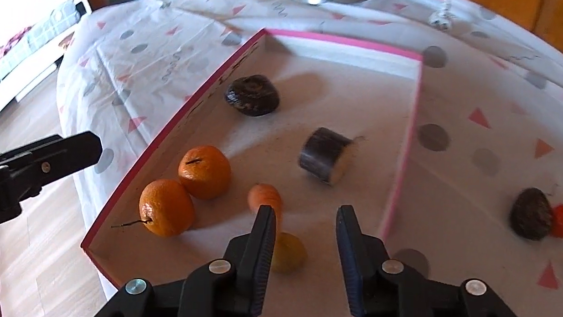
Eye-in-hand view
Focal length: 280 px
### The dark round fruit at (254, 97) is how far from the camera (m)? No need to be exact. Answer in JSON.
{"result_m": 0.23}

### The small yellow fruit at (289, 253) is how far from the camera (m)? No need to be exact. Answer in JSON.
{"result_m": 0.15}

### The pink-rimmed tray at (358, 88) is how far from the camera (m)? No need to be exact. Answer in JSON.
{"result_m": 0.27}

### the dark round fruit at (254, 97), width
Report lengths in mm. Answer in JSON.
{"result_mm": 45}

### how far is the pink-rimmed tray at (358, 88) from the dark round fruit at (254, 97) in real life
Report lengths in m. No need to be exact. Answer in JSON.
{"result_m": 0.10}

